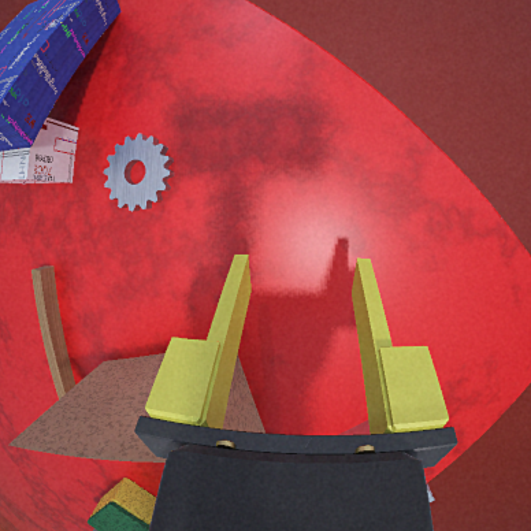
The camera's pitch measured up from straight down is 11 deg.
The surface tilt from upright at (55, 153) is 0 deg.
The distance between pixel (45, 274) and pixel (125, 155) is 102 mm.
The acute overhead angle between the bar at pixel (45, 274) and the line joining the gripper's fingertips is 89 deg.
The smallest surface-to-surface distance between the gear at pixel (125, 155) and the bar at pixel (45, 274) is 75 mm.
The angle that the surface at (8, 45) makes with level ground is 26 deg.
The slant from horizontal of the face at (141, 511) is 89 deg.
